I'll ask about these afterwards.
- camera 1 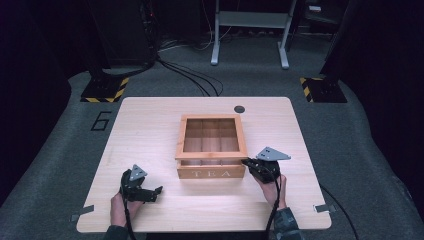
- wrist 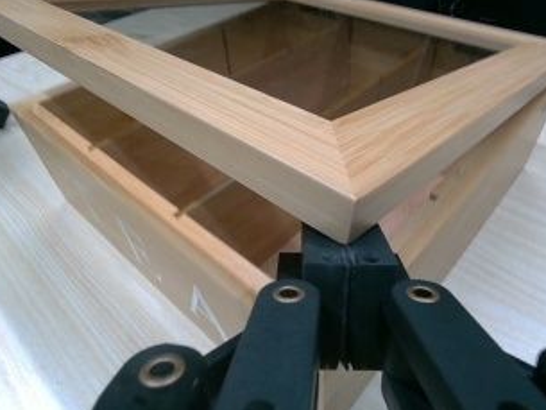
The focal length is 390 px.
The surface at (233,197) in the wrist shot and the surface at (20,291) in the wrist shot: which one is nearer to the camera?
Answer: surface at (233,197) in the wrist shot
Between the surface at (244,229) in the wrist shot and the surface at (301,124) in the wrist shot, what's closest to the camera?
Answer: surface at (301,124) in the wrist shot
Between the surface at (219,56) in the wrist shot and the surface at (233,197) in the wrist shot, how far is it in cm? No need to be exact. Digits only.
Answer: 17
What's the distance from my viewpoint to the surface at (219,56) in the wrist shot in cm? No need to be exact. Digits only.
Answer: 30
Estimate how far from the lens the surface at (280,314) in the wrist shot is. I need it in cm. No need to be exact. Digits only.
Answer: 6
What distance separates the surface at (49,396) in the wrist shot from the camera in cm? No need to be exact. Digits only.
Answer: 18
